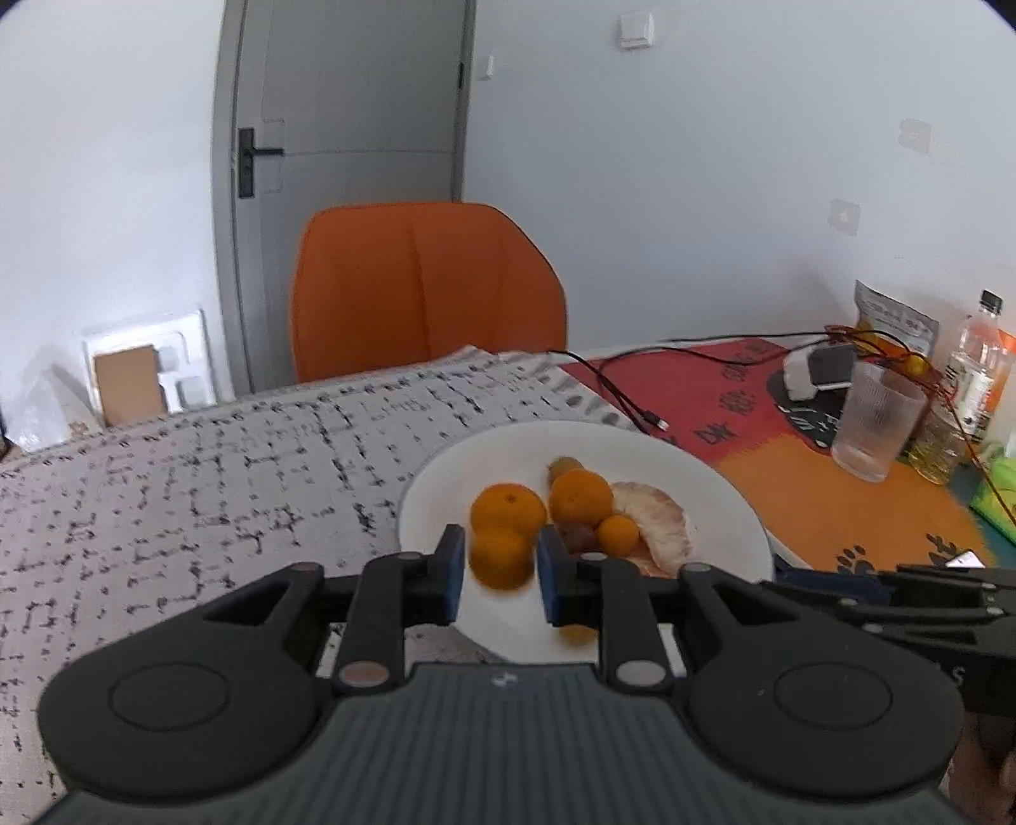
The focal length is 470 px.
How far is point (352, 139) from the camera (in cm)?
130.5
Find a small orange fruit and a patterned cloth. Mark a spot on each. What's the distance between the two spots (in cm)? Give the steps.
Small orange fruit: pixel (580, 494), depth: about 26.8 cm
Patterned cloth: pixel (125, 528), depth: about 23.7 cm
Offset across the image: about 30.1 cm
Depth offset = 26.8 - 23.7 = 3.1 cm
Straight-line distance = sqrt(offset across the image^2 + depth offset^2) = sqrt(30.1^2 + 3.1^2) = 30.3 cm
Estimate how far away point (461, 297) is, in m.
0.77
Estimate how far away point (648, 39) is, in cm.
73.7
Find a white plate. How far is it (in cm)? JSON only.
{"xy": [735, 520], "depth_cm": 25.8}
